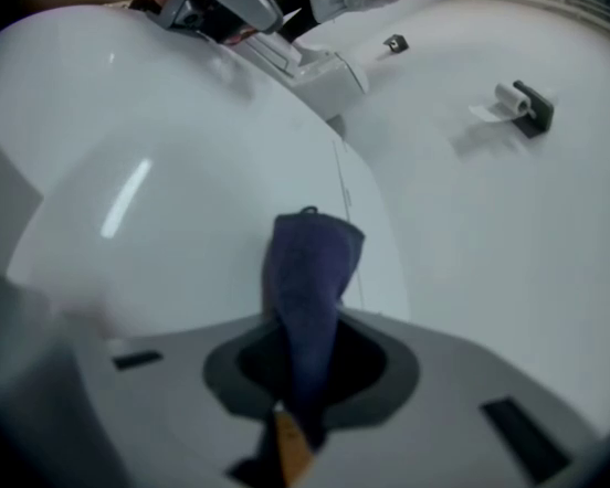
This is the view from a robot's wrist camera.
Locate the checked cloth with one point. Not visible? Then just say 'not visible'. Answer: not visible
Distance of the spot at (439, 104) from the lens? Reply in plain English. Answer: The camera is separated from the spot at (439, 104) by 16.5 inches.
